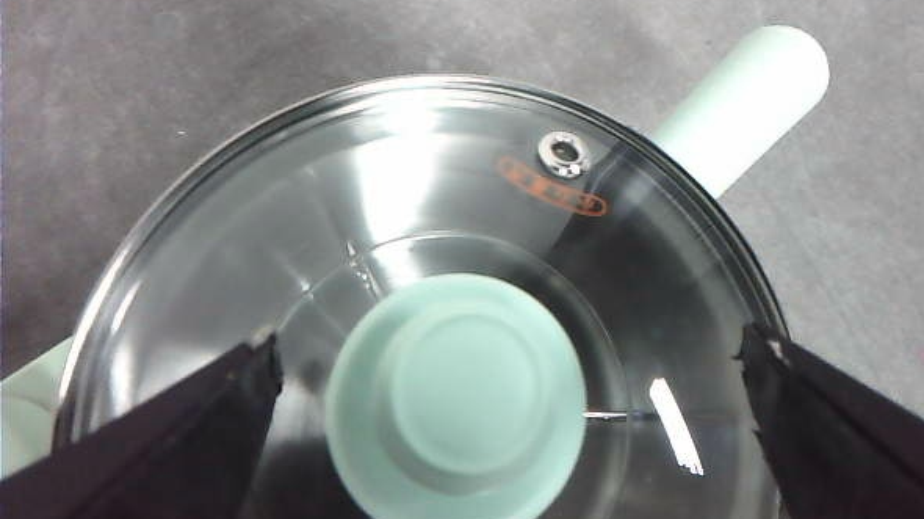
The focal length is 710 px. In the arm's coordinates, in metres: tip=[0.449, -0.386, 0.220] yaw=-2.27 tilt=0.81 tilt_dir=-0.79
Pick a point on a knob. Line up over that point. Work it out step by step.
Knob: pixel (456, 405)
Where the gripper would land: (517, 352)
Error right in the picture ≈ -0.010 m
Error up in the picture ≈ -0.008 m
Picture right, in the arm's axes = (cos(yaw), sin(yaw)) = (cos(-2.27), sin(-2.27)) = (-0.644, -0.765)
Picture up, in the arm's axes = (-sin(yaw), cos(yaw)) = (0.765, -0.644)
Move = error right × picture right + error up × picture up = -0.010 × (-0.644, -0.765) + (-0.008) × (0.765, -0.644) = (0.000, 0.013) m
Target = tip + move = (0.449, -0.386) + (0.000, 0.013) = (0.449, -0.373) m
Distance to move = √(0.000² + 0.013²) = 0.013 m
Lined up before moving (within 0.02 m)? 0.013 < 0.02, so yes
